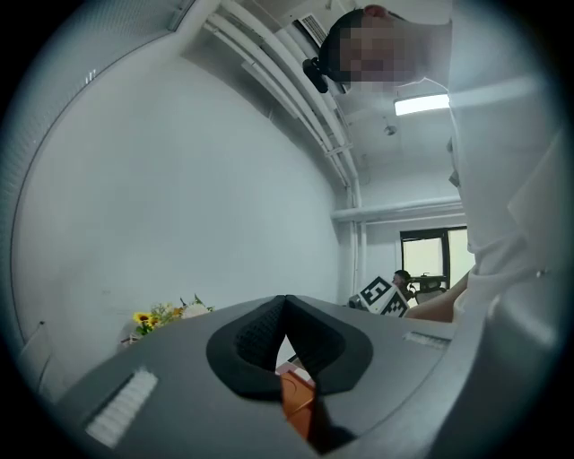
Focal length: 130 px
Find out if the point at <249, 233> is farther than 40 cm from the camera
Yes.

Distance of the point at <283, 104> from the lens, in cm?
110.6 cm.

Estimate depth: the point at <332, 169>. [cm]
244.5 cm.

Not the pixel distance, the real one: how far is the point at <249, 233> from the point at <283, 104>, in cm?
135.2 cm.

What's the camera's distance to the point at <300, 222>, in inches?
56.6 in.

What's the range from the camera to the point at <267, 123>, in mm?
1127 mm.

